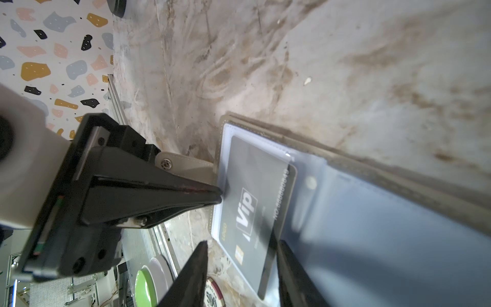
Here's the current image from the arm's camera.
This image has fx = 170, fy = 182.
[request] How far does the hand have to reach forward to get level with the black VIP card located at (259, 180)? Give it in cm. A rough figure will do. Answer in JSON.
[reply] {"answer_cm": 2}
